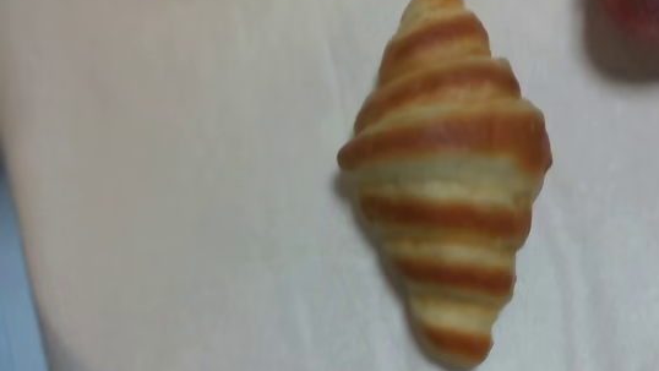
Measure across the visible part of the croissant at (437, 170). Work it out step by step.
Real size ≈ 7.8 cm
Edge pixels: (345, 143), (533, 199)
Apparent size = √((533 - 345)² + (199 - 143)²) = 196 px
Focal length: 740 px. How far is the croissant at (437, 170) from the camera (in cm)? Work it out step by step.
Distance from the camera = focal length · real size / apparent size = 740 · 7.8 / 196 = 29.4 cm
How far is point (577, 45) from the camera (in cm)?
32.8
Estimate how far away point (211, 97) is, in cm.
32.1
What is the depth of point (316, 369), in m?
0.327
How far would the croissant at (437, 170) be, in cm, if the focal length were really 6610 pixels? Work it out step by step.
Distance from the camera = focal length · real size / apparent size = 6610 · 7.8 / 196 = 263.1 cm
